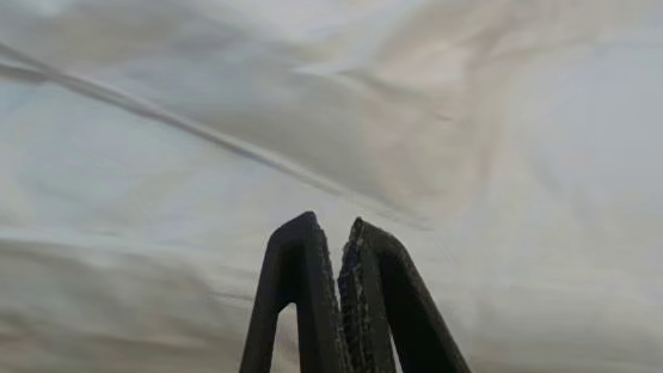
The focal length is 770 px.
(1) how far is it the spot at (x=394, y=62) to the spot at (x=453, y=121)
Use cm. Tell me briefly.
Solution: Roughly 3.5cm.
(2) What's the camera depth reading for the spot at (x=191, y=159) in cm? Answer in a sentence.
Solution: Its depth is about 34.6cm.
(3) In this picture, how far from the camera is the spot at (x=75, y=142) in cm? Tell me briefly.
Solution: Somewhere near 35.4cm.
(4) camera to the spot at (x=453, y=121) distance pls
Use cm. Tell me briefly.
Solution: Around 33.8cm.
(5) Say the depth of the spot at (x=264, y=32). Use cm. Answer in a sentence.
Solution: It's 32.9cm away.
